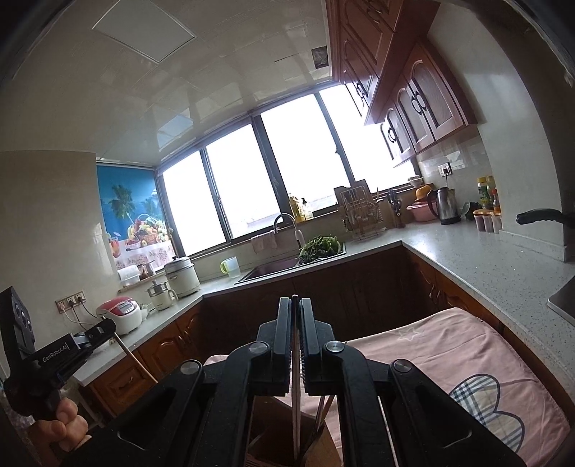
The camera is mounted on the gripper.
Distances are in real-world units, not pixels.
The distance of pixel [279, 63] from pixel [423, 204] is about 1.51 meters.
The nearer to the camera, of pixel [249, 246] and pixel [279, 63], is pixel [279, 63].
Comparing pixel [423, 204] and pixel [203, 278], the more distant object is pixel [203, 278].
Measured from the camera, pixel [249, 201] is 2.16 meters away.
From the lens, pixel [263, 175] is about 2.08 meters away.
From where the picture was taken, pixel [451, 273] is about 0.57 meters away.
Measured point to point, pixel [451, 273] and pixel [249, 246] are 1.68 meters apart.
